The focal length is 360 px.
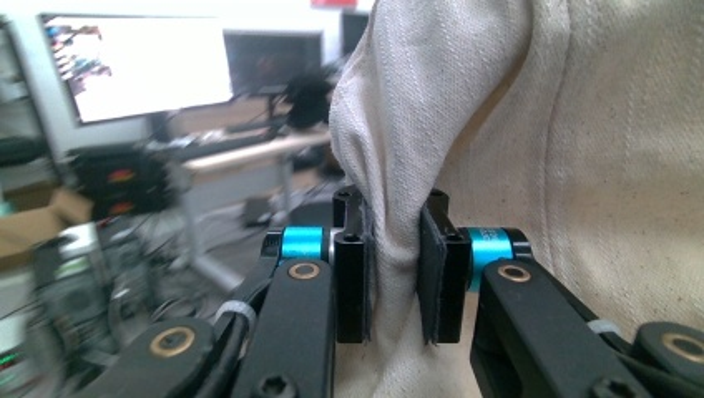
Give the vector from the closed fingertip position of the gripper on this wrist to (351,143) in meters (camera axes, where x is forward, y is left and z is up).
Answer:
(0.002, 0.010, 0.025)

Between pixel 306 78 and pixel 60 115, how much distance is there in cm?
187.6

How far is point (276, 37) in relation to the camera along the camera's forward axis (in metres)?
1.792

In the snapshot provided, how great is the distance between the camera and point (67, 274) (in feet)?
3.816

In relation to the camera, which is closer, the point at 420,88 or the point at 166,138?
the point at 420,88

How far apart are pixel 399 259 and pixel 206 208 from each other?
183.2 centimetres

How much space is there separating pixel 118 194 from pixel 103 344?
143.8 cm

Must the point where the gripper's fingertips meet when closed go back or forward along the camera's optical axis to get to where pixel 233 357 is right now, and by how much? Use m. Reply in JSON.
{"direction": "back", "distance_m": 0.055}

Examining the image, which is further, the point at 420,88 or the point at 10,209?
the point at 10,209

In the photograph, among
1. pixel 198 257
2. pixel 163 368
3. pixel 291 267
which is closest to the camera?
pixel 163 368

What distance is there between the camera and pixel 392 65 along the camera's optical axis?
100 millimetres

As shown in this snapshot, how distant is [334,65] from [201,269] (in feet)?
6.695

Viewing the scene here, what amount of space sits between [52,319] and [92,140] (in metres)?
1.782

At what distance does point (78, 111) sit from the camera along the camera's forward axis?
1279 mm

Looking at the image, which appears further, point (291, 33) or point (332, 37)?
point (332, 37)

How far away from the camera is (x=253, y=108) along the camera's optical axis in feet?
8.153

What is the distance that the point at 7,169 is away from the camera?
2.159m

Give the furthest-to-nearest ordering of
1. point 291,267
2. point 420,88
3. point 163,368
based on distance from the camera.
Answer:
point 420,88 > point 291,267 > point 163,368

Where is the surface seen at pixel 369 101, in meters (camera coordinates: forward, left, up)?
(0.117, -0.006, 0.031)

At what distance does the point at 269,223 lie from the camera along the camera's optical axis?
2306 millimetres

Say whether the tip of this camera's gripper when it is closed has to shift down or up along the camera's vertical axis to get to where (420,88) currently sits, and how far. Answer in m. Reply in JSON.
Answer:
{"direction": "up", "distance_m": 0.037}

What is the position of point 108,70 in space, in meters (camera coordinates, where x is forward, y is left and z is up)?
(1.312, 0.895, 0.472)

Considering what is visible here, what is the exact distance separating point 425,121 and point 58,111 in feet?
9.948

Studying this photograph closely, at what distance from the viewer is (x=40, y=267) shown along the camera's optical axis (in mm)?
1201

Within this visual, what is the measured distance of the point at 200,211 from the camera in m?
1.757

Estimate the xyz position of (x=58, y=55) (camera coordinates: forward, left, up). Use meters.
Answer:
(1.207, 0.991, 0.484)

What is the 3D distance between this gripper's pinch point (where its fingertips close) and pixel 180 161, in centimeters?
137.4
